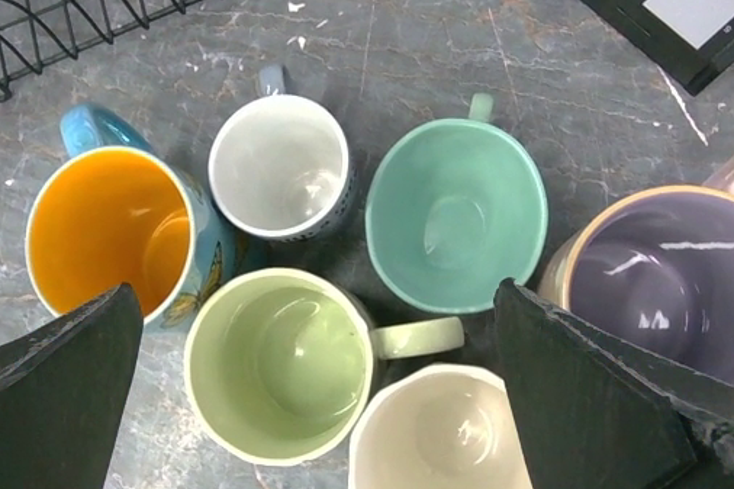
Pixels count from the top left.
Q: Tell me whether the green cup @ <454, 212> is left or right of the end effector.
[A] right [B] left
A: [A]
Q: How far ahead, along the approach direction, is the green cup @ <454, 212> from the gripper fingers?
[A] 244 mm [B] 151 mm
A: [B]
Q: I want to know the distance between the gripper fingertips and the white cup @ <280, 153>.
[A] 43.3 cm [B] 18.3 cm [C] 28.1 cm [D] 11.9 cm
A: [B]
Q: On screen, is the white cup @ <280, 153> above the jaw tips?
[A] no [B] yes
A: [B]
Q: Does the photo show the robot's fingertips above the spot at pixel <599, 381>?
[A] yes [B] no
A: [A]
